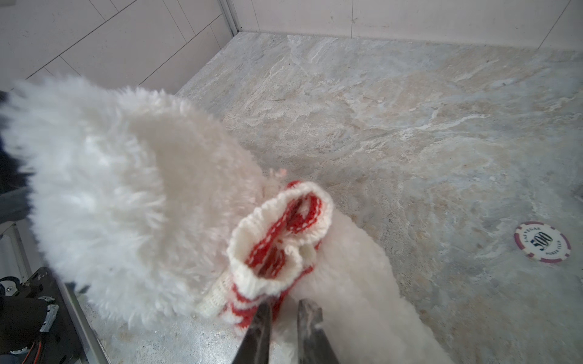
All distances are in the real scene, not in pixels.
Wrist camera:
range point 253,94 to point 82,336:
49.9 cm
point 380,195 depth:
28.0 cm
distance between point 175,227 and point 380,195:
26.8 cm
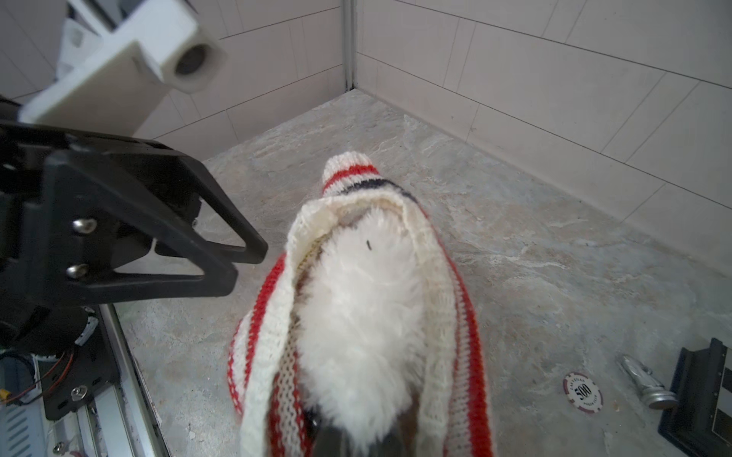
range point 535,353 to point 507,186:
30.7 cm
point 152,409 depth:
31.0 cm
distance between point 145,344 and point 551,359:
53.9 cm
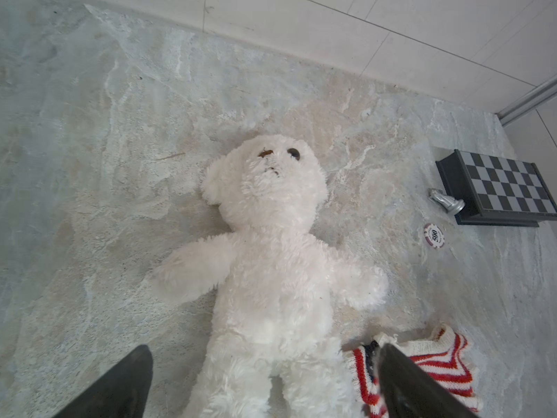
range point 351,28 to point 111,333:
56.1 cm
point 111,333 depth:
20.4 cm
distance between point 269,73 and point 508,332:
55.8 cm
